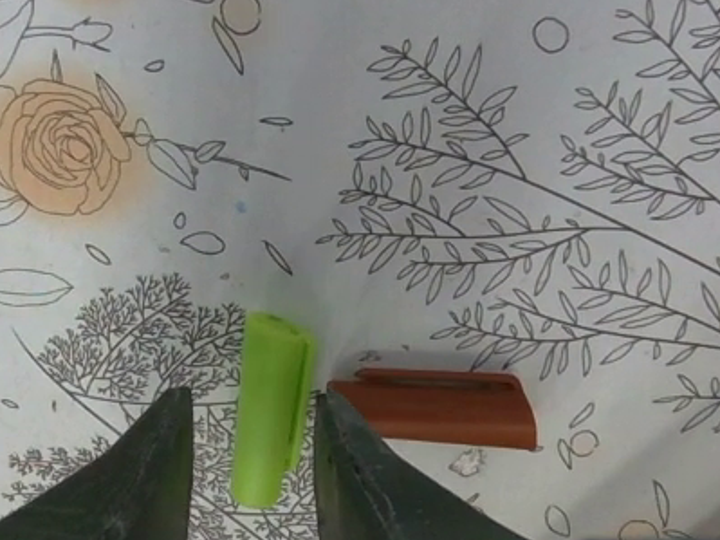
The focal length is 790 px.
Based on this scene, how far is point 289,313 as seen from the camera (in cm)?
16.0

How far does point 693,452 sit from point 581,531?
29 mm

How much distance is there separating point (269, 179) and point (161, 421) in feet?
0.184

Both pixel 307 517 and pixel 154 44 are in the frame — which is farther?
pixel 307 517

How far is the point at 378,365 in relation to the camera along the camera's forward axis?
0.164 m

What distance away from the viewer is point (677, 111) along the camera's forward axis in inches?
5.93

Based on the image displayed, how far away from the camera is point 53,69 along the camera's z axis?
5.69 inches

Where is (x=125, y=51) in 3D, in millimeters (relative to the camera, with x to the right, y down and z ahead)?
(-44, -41, 144)

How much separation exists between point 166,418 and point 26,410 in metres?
0.065

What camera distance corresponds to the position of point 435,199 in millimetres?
154

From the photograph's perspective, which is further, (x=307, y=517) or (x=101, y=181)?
(x=307, y=517)

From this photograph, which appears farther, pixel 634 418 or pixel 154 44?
pixel 634 418

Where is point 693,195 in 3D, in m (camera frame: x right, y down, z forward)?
(0.061, -0.013, 0.155)

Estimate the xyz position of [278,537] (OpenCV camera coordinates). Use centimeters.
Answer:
(-1.9, 6.1, 17.5)

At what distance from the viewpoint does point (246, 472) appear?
0.535 feet

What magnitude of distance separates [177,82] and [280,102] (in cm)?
2.0

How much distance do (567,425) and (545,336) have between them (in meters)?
0.021

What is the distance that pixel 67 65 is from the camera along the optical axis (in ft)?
0.474

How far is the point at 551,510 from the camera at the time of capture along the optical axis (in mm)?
175

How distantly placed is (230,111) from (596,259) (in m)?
0.076

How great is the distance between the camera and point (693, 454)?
0.171 meters
